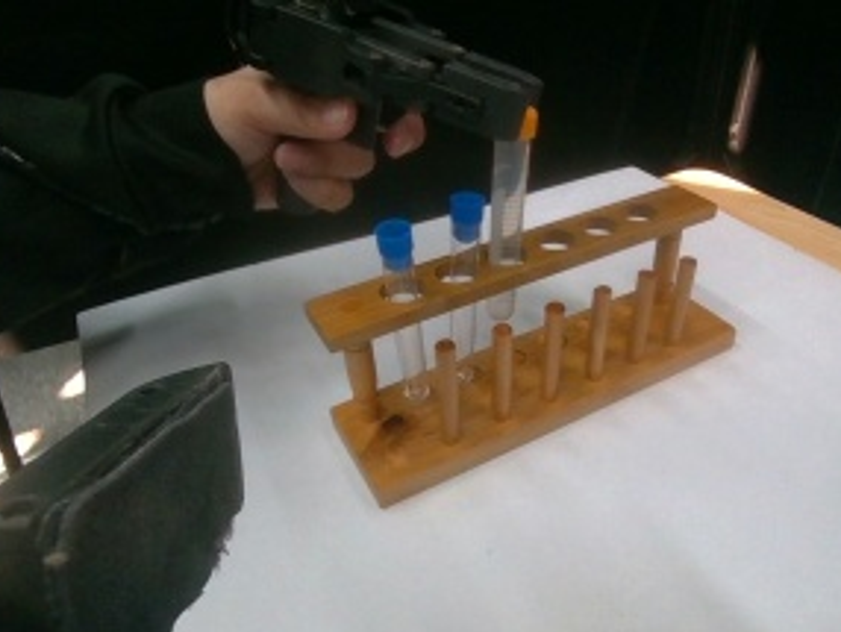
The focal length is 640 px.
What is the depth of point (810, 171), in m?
1.443
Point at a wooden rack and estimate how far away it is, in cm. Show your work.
Pixel: (648, 333)
Edge pixels: (335, 406), (693, 287)
Apparent size = sqrt((693 - 335)^2 + (406 - 287)^2) = 377 px
True size: about 20.8 cm
Distance from the camera = focal length * true size / apparent size = 640 * 20.8 / 377 = 35.3 cm
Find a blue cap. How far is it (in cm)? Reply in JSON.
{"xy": [395, 242], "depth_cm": 27.5}
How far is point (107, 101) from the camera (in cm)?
31.3
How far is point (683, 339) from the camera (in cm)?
38.3
